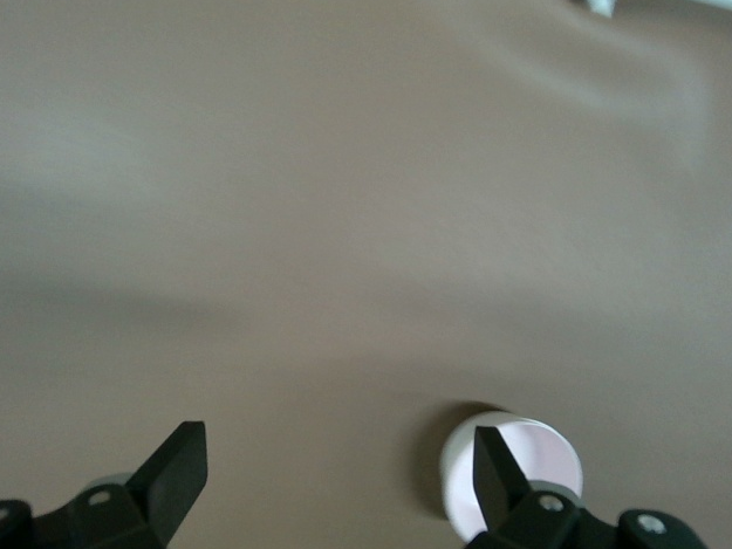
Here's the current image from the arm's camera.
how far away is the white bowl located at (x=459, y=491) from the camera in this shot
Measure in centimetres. About 36.3 cm.
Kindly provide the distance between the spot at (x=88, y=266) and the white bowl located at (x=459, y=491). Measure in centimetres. About 34.6 cm.
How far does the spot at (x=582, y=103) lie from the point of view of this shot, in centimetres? About 39.6 cm.
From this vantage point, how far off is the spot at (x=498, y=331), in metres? About 0.405 m.
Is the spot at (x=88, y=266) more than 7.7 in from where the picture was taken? Yes.
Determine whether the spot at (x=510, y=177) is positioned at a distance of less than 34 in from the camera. Yes.
